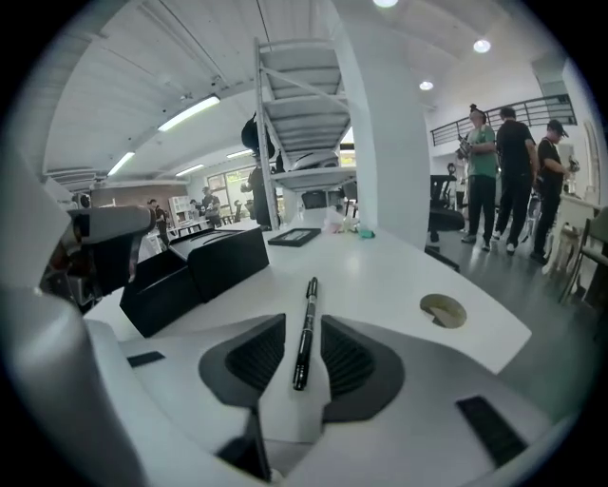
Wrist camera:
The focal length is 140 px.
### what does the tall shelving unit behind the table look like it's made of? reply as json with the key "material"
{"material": "metal"}

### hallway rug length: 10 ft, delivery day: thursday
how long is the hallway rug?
it's 10 ft

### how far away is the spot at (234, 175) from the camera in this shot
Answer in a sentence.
It's about 167.7 inches away.

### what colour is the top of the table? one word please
white

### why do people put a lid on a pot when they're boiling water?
it keeps the heat in so the water boils faster.

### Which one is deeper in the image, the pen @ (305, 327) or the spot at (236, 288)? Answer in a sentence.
The spot at (236, 288) is farther.

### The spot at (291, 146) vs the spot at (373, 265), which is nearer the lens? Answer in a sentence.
It looks like the spot at (373, 265) is nearer.

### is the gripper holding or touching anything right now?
there's a black pen between its jaws, though it's hard to tell if they're actually touching it.

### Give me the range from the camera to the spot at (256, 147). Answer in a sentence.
It's roughly 25.8 inches from the lens.

